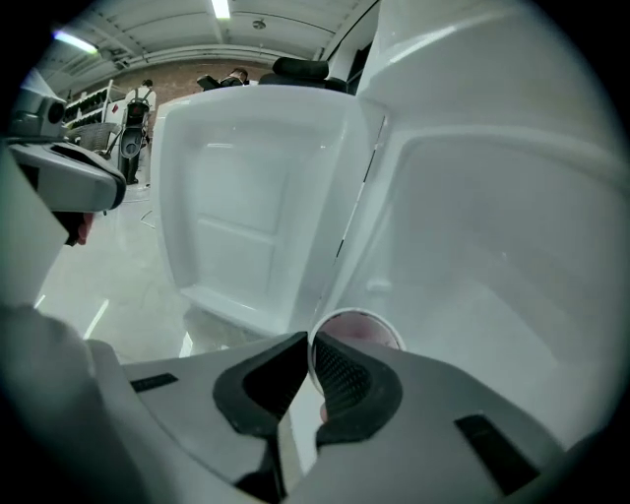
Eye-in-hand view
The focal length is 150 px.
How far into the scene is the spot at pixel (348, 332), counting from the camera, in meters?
About 0.118 m from the camera.
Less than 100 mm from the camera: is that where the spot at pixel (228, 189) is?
no
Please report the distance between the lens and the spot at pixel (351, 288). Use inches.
Looks like 6.1 in.
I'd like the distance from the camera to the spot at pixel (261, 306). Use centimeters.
Close to 25.2 cm.
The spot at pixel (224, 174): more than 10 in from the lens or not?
no
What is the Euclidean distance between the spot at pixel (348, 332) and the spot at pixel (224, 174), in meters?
I'd say 0.230 m.
